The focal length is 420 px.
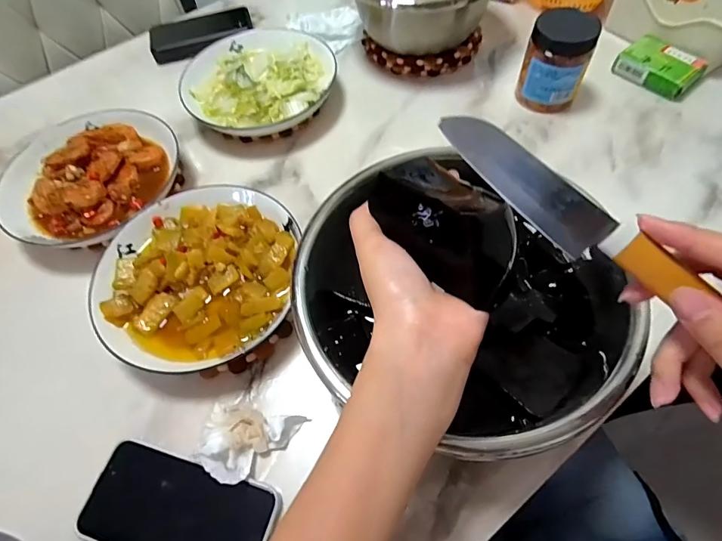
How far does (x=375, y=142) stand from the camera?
0.524 meters

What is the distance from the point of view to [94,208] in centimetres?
45.1

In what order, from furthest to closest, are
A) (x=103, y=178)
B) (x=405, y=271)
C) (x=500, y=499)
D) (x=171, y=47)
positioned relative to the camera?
(x=171, y=47) → (x=103, y=178) → (x=500, y=499) → (x=405, y=271)

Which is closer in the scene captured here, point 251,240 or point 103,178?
point 251,240

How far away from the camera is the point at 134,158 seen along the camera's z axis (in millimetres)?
490

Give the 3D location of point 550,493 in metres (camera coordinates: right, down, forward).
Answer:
(0.226, 0.267, 0.504)

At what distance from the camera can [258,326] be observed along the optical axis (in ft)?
1.242

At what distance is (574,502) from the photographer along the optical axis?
1.604ft

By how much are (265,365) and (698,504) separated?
0.952m

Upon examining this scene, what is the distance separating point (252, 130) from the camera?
52.2 centimetres

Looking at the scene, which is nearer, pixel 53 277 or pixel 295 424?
pixel 295 424

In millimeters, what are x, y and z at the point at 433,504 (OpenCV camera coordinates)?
(55, 178, 321)

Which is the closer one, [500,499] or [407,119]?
[500,499]

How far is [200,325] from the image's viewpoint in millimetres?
386

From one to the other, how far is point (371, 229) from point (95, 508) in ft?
0.999

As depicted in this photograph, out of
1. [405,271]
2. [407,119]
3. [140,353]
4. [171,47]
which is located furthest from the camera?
[171,47]

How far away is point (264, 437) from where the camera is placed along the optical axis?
34.2cm

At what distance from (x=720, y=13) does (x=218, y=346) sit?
0.685 metres

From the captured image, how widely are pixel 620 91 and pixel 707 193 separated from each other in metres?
0.175

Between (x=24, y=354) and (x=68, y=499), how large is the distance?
16.3cm

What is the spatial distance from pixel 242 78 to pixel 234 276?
0.300 m

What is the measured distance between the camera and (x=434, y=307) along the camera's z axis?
0.692 ft

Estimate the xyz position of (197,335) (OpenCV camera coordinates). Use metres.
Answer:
(-0.148, 0.059, 0.382)
